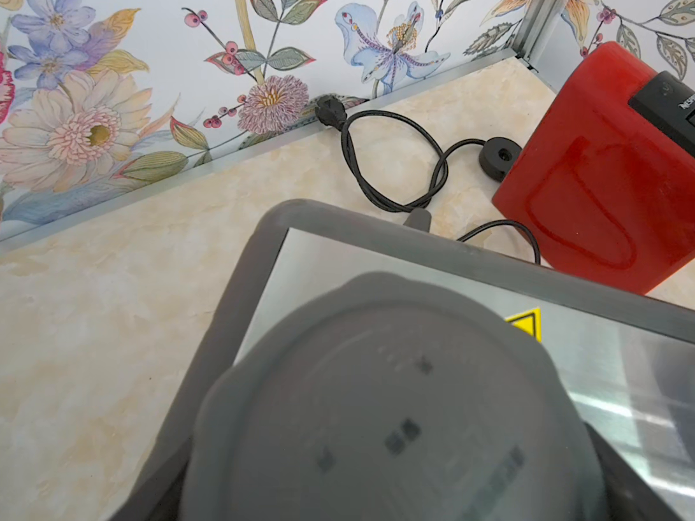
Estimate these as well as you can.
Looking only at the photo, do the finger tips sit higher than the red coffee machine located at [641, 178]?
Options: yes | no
no
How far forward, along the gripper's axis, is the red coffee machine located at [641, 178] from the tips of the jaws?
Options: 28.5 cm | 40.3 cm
28.5 cm
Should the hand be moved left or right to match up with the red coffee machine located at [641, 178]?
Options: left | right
right
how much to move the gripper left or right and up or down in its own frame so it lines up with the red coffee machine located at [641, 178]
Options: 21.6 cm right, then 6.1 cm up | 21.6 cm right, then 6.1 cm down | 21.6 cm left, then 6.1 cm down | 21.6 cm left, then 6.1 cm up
21.6 cm right, then 6.1 cm down
